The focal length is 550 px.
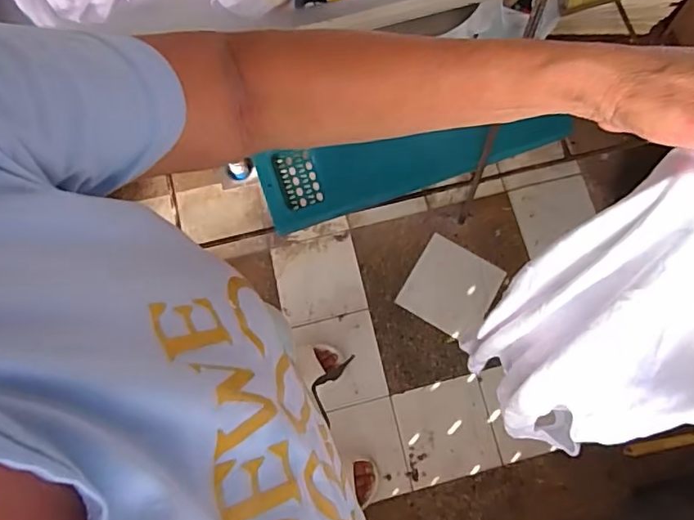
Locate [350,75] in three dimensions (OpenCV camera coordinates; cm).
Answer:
(0.3, -10.5, 30.7)

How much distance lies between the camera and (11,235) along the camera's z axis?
195 millimetres

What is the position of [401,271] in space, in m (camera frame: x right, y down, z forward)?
(0.136, 0.022, 1.316)

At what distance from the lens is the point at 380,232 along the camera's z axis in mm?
1340

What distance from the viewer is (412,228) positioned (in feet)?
4.390

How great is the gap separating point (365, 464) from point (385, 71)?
3.398 ft

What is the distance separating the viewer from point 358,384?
1.261 m

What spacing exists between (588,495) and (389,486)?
41.4 centimetres

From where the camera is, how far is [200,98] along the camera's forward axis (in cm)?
32.4

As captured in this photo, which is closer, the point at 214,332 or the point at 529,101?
the point at 214,332

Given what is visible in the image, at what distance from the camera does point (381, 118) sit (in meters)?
0.320

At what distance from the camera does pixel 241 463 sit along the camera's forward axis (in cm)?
22.5

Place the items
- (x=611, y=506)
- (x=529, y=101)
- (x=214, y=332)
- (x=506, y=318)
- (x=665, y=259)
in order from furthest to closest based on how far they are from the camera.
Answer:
(x=611, y=506) → (x=506, y=318) → (x=665, y=259) → (x=529, y=101) → (x=214, y=332)

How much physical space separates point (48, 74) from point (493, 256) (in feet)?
3.860

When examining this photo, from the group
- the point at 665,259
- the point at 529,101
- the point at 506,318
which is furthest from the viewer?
the point at 506,318

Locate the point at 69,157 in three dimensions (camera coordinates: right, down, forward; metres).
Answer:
(-0.112, -0.043, 0.236)

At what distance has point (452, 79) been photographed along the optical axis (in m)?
0.291

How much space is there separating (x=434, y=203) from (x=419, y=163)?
29.0 centimetres

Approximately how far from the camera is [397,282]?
4.295 feet

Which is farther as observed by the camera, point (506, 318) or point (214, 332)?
point (506, 318)

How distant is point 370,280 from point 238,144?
98.0cm
